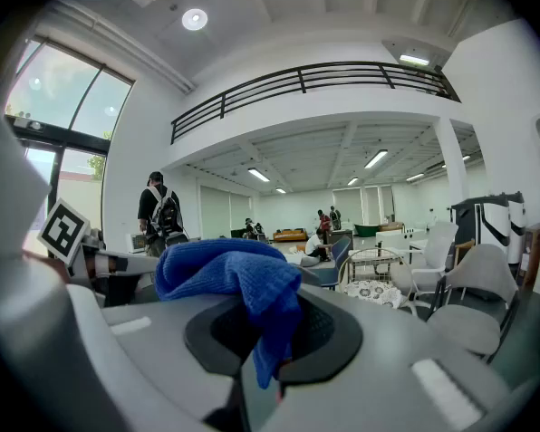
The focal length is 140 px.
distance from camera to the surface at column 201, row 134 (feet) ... 7.0
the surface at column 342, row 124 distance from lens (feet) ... 6.3
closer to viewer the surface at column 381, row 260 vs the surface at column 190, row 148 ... surface at column 381, row 260
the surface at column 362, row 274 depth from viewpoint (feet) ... 5.2
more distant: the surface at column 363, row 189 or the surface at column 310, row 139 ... surface at column 363, row 189
